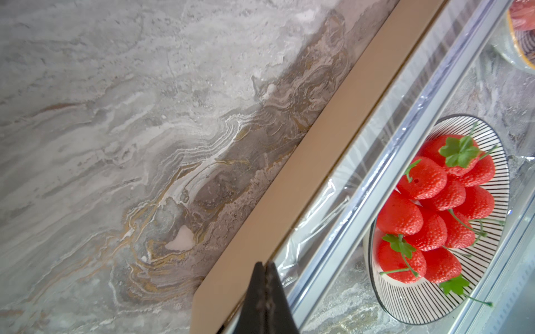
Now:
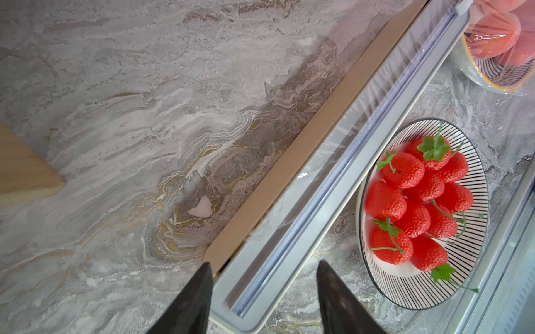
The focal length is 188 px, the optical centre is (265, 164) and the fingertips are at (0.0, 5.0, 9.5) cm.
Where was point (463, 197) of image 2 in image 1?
[484, 202]
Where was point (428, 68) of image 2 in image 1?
[469, 55]
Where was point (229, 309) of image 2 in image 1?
out of view
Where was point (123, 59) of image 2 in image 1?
[47, 55]
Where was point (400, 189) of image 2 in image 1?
[415, 200]
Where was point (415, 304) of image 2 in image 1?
[422, 318]
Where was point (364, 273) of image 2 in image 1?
[368, 283]
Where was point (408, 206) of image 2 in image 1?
[424, 220]
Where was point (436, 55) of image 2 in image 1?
[479, 38]
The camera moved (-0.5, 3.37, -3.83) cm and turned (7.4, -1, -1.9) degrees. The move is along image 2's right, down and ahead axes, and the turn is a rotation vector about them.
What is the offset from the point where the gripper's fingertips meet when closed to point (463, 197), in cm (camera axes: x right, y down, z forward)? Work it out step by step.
Match in image 1: (484, 202)
Lens distortion: small
Corrected for the turn = (484, 202) rotated by (-7.4, 1, 1.9) degrees = (499, 237)
Disparity in y = 237 - 197 = 40 px
Pixels from centre = 237 - 164 = 73 px
Depth = (focal length × move down - pixels from centre × move ahead) / disparity = (188 × 3.37 - 73 × (-3.83)) / 40 = (633.56 - (-279.59)) / 40 = 913.15 / 40 = 22.8 cm
Right of the camera ≈ 24.2 cm
Down from the camera ≈ 3.8 cm
From the fingertips = (right, down, depth) - fingertips = (24.2, 3.8, 22.8) - (0.0, 5.0, 9.5) = (24.2, -1.2, 13.3) cm
Would the fingertips close on that exact spot? no
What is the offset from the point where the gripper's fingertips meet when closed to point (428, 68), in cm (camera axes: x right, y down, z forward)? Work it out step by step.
Match in image 1: (469, 55)
Lens distortion: small
Corrected for the turn = (469, 55) rotated by (-7.4, 1, 1.9) degrees = (466, 90)
Disparity in x = 466 - 428 = 38 px
Pixels from centre = 466 - 265 = 201 px
Depth = (focal length × move right - pixels from centre × move ahead) / disparity = (188 × (-0.5) - 201 × (-3.83)) / 38 = (-94 - (-769.83)) / 38 = 675.83 / 38 = 17.8 cm
Right of the camera ≈ 15.6 cm
Down from the camera ≈ -8.5 cm
From the fingertips = (right, down, depth) - fingertips = (15.6, -8.5, 17.8) - (0.0, 5.0, 9.5) = (15.6, -13.5, 8.3) cm
Would the fingertips close on that exact spot? no
